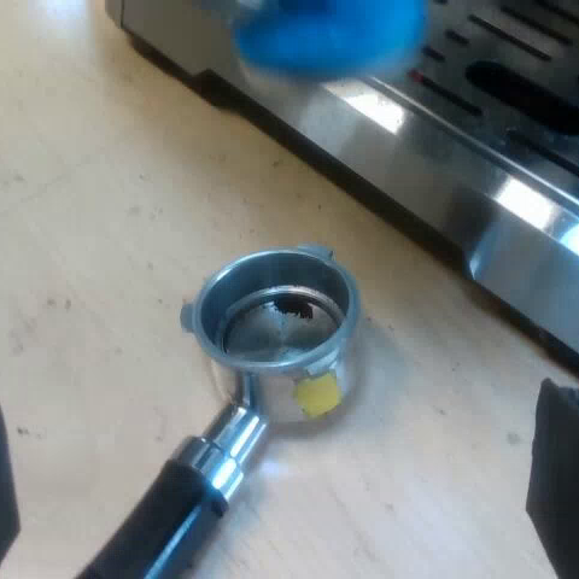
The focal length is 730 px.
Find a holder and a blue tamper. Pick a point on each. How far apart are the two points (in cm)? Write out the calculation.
Holder: at (278, 320), depth ≈ 28.3 cm
Blue tamper: at (332, 36), depth ≈ 17.8 cm
Gap across the image ≈ 7.2 cm
Depth gap = 28.3 - 17.8 = 10.5 cm
Distance = √(gap across the image² + depth gap²) = √(7.2² + 10.5²) = 12.7 cm
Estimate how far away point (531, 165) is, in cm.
26.9
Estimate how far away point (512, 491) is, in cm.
25.3
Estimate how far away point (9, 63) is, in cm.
38.7
